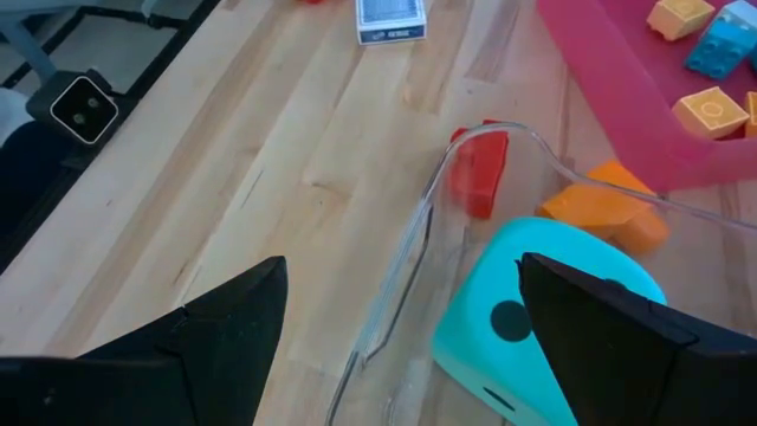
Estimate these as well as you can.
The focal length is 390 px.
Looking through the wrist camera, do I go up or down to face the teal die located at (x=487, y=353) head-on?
down
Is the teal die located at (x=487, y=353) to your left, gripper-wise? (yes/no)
no
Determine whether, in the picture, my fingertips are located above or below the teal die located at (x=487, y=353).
above
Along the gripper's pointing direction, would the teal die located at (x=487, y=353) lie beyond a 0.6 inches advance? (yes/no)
yes
